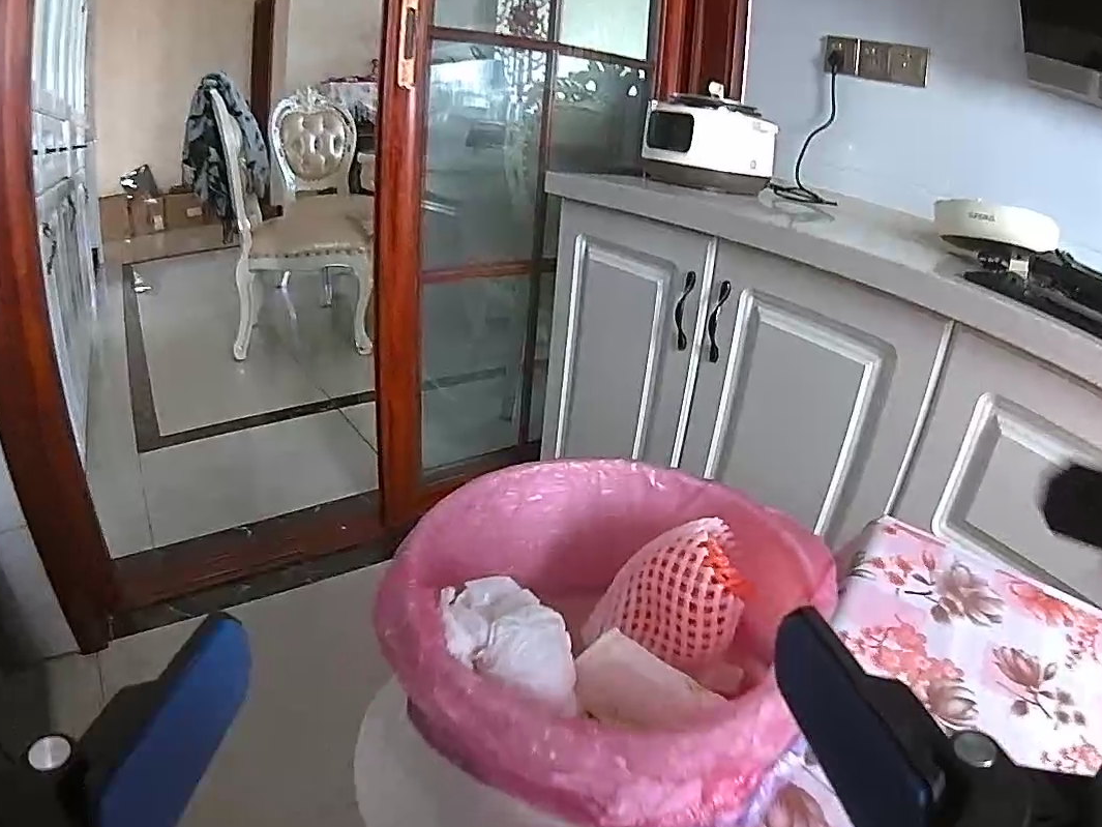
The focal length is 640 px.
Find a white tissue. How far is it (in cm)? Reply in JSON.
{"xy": [501, 628], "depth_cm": 30.9}
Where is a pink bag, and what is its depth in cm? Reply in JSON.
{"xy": [558, 526], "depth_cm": 44.4}
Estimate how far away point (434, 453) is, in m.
1.492
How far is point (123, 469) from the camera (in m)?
1.583
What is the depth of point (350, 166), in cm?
317.8
